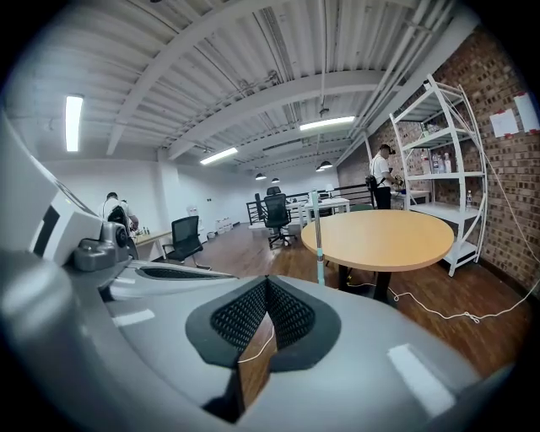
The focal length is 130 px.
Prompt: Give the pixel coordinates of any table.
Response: (384,239)

